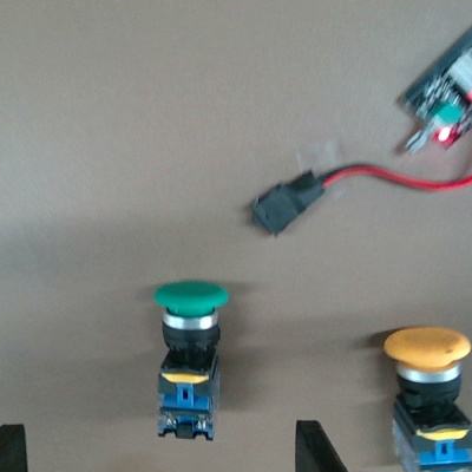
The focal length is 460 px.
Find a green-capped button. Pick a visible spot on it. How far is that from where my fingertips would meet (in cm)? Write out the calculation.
Where the fingertips would meet: at (163, 432), depth: about 16.4 cm
Green-capped button: at (187, 299), depth: about 23.0 cm
Forward = object depth - fingertip depth = 23.0 - 16.4 = 6.6 cm
Right of the fingertips: about 0.8 cm
Down from the fingertips: about -4.3 cm
Distance = sqrt(forward^2 + right^2 + down^2) = sqrt(6.6^2 + 0.8^2 + (-4.3)^2) = 7.9 cm
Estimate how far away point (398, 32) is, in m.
0.221
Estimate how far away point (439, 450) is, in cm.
22.2
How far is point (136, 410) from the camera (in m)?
0.272
